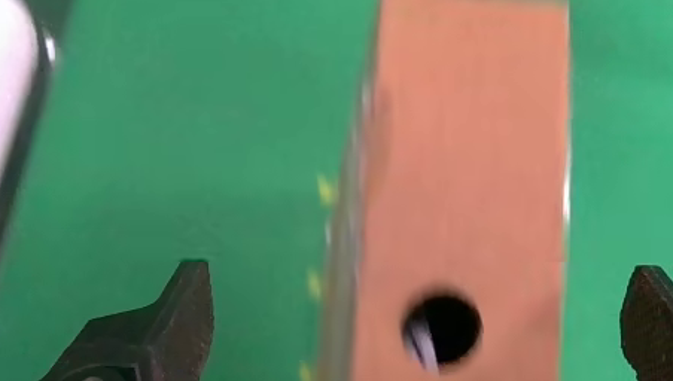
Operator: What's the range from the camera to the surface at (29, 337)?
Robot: 39.9 cm
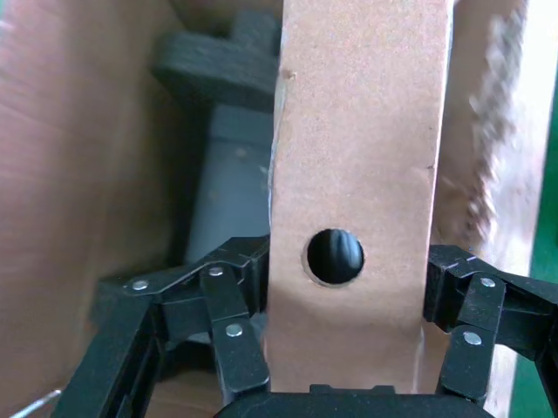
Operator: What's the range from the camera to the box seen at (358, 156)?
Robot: 11.4 cm
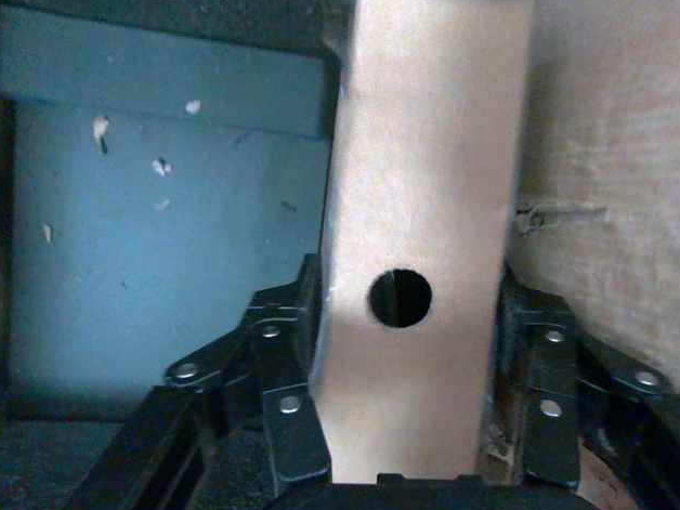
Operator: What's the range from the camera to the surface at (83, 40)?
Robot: 22.0 cm
